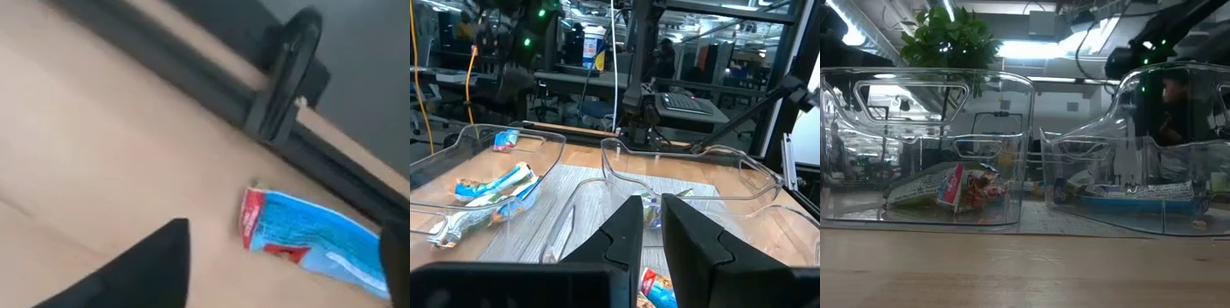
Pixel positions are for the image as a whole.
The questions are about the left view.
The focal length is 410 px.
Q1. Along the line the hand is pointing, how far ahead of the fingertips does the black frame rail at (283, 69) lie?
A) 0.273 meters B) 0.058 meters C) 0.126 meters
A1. C

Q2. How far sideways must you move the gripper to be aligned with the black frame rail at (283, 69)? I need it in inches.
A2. 0.5 inches to the right

